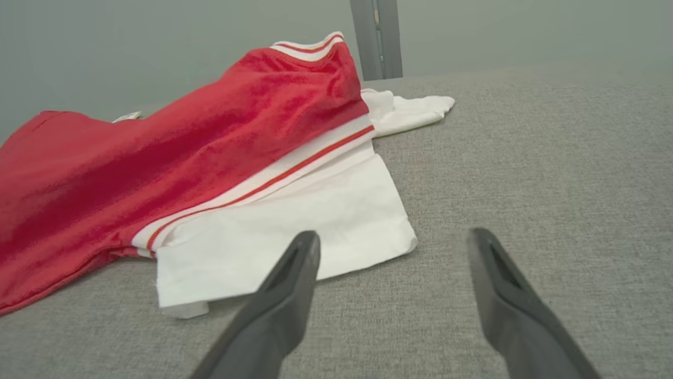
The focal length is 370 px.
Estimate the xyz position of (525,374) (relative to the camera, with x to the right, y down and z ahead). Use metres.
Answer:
(0.036, 0.036, 0.067)

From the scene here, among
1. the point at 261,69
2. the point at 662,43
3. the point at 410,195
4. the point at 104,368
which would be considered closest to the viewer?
the point at 104,368

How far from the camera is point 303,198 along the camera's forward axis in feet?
0.676

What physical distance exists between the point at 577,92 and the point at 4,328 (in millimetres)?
408

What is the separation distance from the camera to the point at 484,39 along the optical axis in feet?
2.042

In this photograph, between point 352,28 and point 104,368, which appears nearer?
point 104,368

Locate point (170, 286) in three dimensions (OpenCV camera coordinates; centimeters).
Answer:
(-7.5, 4.4, 17.5)

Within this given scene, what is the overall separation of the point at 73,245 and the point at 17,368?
0.065 metres

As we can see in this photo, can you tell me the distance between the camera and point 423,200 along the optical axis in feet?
0.699

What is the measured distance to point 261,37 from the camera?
676mm

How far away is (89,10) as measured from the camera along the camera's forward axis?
696 millimetres

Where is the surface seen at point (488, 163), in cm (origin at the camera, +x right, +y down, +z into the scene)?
(9.6, -1.7, 23.0)

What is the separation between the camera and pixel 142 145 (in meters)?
0.232

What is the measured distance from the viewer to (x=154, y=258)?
8.25 inches

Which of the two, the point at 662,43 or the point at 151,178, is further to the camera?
the point at 662,43

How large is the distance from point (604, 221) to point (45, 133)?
47.1 cm

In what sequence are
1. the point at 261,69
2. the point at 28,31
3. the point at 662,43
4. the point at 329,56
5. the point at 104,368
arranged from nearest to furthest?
the point at 104,368, the point at 329,56, the point at 261,69, the point at 662,43, the point at 28,31

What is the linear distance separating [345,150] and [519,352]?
19.6 cm

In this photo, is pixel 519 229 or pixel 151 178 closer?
pixel 519 229

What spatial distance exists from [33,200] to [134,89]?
62.5 centimetres

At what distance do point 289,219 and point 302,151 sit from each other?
66 mm

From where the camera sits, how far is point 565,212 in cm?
18.6

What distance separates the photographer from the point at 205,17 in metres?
0.672
